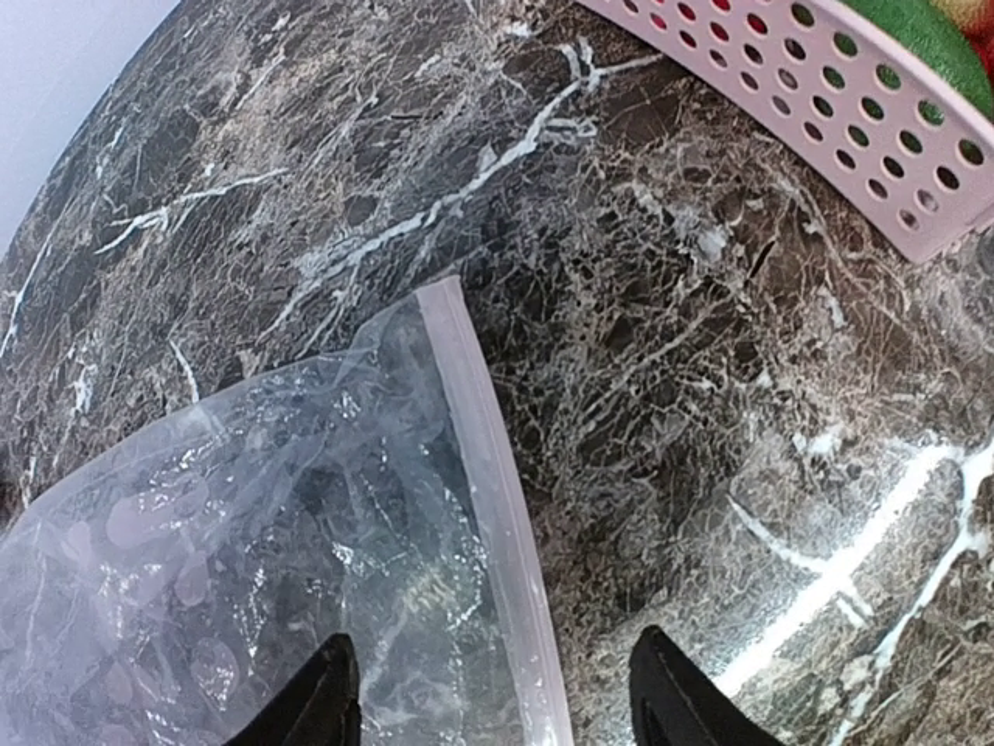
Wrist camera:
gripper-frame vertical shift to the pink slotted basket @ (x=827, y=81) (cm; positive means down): -12
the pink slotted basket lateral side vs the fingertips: right
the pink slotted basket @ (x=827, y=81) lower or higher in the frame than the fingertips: higher
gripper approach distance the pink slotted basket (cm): 8
